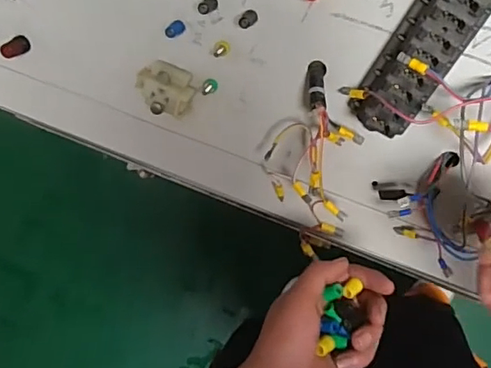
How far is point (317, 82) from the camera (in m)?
0.433
